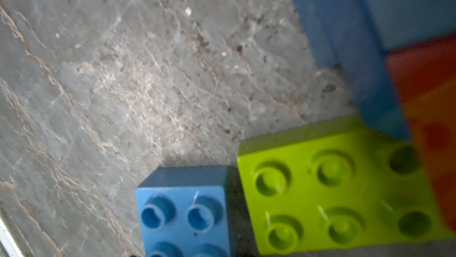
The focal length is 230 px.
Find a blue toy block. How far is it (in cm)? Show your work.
Position in the image: (184, 198)
Endpoints: (146, 254), (235, 252)
Apparent size = sqrt((235 - 146)^2 + (254 - 252)^2) = 89 px
Physical size ≈ 3.2 cm
Distance from the camera = focal length * physical size / apparent size = 230 * 3.2 / 89 = 8.3 cm
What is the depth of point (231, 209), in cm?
8.8
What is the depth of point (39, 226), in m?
0.122
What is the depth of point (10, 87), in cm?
10.9
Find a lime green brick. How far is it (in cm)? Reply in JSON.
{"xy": [336, 185], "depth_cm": 6.3}
